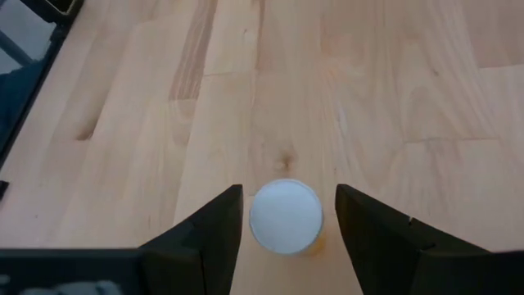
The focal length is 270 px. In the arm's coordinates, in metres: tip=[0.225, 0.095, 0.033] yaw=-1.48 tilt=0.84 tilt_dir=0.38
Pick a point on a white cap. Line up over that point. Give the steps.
White cap: pixel (286, 209)
Where the gripper would land: (288, 194)
Gap right in the picture ≈ 0.001 m
Gap up in the picture ≈ -0.008 m
Picture right, in the arm's axes = (cos(yaw), sin(yaw)) = (cos(-1.48), sin(-1.48)) = (0.091, -0.996)
Picture up, in the arm's axes = (-sin(yaw), cos(yaw)) = (0.996, 0.091)
Move = gap right × picture right + gap up × picture up = 0.001 × (0.091, -0.996) + (-0.008) × (0.996, 0.091) = (-0.008, -0.002) m
Goal = tip + move = (0.225, 0.095) + (-0.008, -0.002) = (0.217, 0.093) m
Length of the move = √((-0.008)² + (-0.002)²) = 0.008 m
Lined up to begin with (within 0.02 m)? 0.008 < 0.02, so yes
